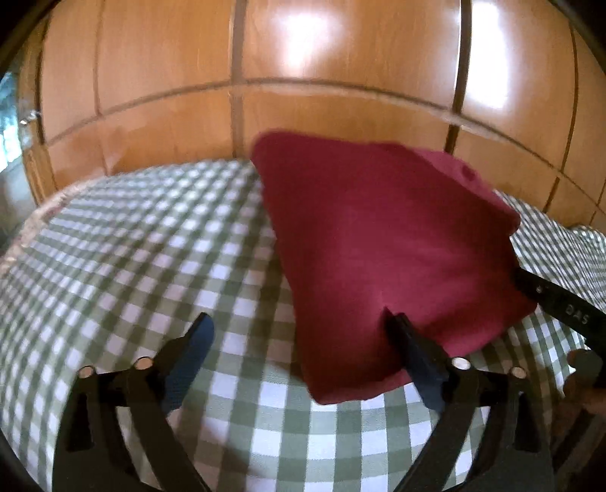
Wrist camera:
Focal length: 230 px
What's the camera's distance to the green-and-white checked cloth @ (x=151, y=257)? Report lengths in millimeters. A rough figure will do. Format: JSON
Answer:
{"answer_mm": 194}
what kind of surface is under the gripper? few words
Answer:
a checked cloth, green and white
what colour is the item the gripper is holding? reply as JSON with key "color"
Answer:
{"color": "dark red"}
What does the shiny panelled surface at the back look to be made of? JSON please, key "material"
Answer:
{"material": "wood"}
